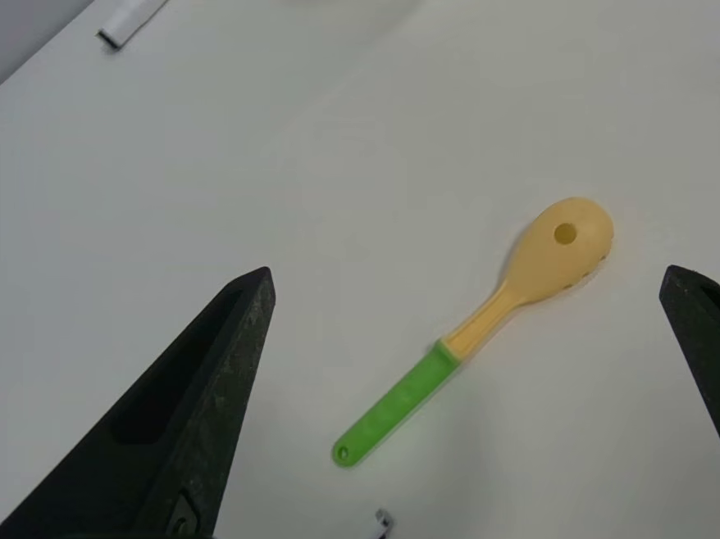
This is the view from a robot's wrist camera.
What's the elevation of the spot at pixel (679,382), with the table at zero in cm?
0.0 cm
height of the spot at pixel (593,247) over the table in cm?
1.7 cm
